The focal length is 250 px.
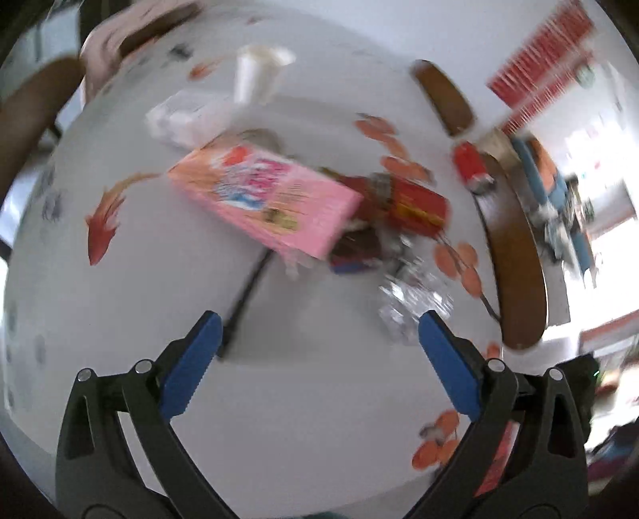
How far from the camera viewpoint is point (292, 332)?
220mm

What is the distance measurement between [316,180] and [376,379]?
213mm

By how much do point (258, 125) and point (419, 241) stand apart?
0.278 meters

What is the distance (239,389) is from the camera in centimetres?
18.2

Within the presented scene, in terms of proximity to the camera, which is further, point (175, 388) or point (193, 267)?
point (193, 267)

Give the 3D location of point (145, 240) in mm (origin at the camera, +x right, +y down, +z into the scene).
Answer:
(-169, -11, 194)

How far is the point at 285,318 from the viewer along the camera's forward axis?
8.79 inches

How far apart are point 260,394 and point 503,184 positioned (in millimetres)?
609

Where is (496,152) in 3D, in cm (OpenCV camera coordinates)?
(201.0, -114.2, 213.2)

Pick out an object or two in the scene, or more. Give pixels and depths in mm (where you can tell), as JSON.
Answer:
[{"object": "white paper cup", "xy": [260, 76], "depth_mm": 253}, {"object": "red can", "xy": [415, 208], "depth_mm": 267}, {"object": "thin black stick", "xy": [248, 296], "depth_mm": 215}, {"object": "pink carton", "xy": [268, 200], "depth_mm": 208}, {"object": "crumpled foil wrapper", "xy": [411, 304]}, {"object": "table", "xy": [120, 304], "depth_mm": 164}]

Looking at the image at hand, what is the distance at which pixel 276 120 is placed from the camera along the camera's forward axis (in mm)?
316

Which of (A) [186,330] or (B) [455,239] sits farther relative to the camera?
(B) [455,239]

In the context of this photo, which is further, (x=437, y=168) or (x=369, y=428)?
(x=437, y=168)

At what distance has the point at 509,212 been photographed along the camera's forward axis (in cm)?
42.8

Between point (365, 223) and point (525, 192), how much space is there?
9.753 ft

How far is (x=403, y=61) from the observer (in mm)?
746

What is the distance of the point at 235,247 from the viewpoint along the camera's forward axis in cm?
22.9

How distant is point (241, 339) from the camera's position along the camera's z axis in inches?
7.87
